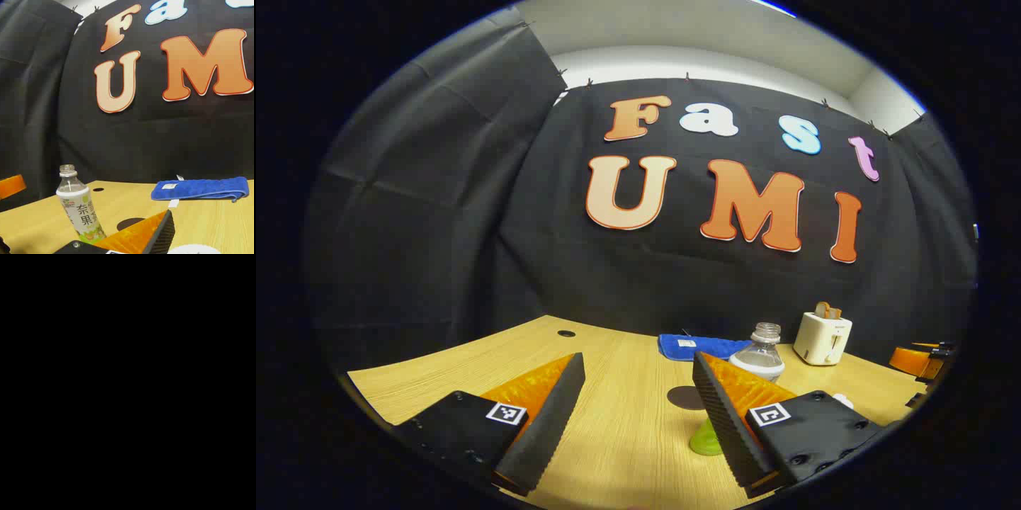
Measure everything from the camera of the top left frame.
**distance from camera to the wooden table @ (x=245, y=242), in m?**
0.240 m

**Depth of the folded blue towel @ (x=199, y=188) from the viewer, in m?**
0.582 m

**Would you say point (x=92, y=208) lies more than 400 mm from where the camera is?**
No

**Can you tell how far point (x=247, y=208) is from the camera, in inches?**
15.0 in

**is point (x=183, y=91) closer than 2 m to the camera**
Yes

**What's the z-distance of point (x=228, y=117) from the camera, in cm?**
65.9 cm

